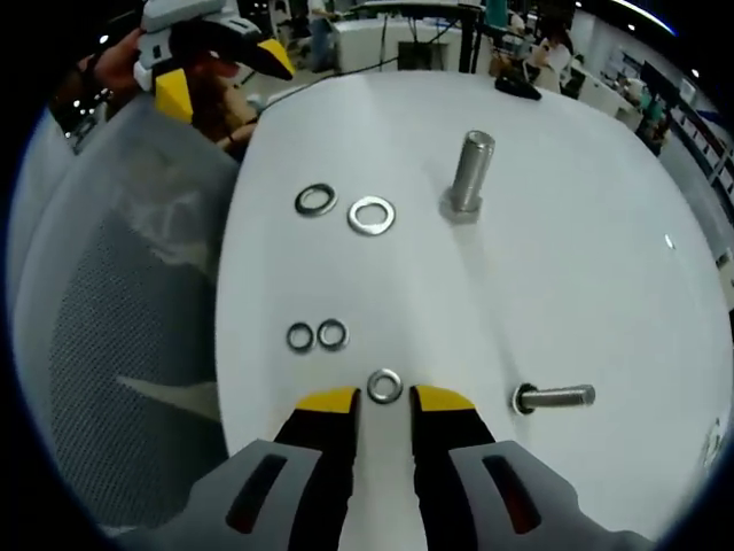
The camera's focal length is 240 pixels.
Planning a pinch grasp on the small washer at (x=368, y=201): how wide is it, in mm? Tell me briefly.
That'd be about 34mm.

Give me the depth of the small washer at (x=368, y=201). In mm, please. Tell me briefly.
I'd estimate 179mm.

